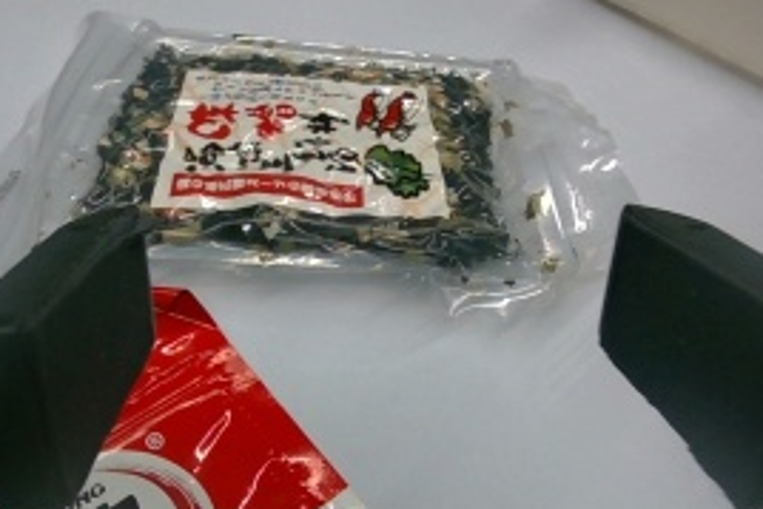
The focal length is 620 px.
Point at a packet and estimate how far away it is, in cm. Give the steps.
Position in the image: (306, 154)
Edges: (14, 143), (630, 188)
Apparent size = √((630 - 14)² + (188 - 143)²) = 618 px
Actual size ≈ 27.6 cm
Distance from the camera = focal length · actual size / apparent size = 620 · 27.6 / 618 = 27.7 cm
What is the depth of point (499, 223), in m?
0.256
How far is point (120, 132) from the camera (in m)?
0.271
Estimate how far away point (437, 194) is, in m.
0.258
